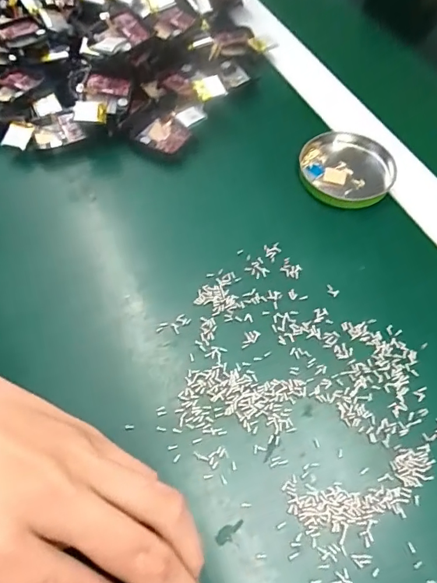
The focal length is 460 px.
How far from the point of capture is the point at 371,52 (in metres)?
1.368

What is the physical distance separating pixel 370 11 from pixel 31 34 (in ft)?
3.934

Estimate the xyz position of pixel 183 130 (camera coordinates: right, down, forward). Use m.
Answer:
(-0.025, -0.117, 0.332)

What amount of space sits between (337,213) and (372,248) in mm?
36

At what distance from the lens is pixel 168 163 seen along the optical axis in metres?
0.328

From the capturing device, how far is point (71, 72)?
35.2cm

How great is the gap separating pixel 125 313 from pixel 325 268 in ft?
0.412

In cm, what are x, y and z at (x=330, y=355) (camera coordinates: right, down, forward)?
(6.2, 3.6, 25.4)

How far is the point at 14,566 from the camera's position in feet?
0.467

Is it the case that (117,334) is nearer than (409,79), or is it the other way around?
(117,334)

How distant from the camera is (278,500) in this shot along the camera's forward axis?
0.216m

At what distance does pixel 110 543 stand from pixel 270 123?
0.289 metres

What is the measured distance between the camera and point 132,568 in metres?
0.160

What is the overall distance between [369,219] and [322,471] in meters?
0.172

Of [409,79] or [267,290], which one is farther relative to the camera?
[409,79]

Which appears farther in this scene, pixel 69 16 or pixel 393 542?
pixel 69 16

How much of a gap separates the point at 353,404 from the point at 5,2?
432 millimetres

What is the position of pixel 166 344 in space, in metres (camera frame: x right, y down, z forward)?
(-0.029, 0.030, 0.258)

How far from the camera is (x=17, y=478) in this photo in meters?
0.158

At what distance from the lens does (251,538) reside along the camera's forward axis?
20.8 cm

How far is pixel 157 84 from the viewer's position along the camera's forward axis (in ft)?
1.154

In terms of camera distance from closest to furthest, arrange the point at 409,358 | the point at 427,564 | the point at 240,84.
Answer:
1. the point at 427,564
2. the point at 409,358
3. the point at 240,84

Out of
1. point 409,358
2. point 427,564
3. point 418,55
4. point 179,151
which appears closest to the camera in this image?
point 427,564
